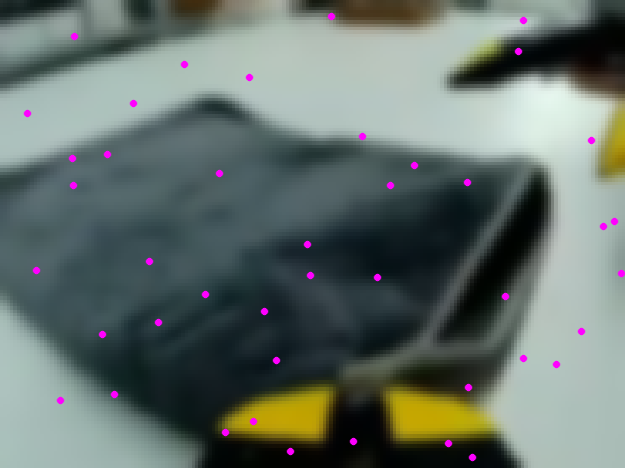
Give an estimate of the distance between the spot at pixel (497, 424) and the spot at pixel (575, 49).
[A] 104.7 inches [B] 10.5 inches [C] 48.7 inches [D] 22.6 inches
[B]
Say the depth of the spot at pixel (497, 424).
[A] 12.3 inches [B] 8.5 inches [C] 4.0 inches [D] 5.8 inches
[D]
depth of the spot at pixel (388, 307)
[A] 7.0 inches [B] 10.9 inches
[A]
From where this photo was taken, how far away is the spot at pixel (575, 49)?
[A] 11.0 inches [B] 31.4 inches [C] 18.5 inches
[A]
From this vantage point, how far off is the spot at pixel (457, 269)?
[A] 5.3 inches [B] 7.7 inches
[B]
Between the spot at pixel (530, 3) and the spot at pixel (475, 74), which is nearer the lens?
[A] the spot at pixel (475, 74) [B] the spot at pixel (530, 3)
[A]
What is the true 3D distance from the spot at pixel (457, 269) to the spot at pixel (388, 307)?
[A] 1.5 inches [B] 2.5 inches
[A]
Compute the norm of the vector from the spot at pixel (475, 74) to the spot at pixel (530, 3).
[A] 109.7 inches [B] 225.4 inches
[A]
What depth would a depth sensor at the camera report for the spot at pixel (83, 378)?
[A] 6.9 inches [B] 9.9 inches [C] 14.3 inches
[A]
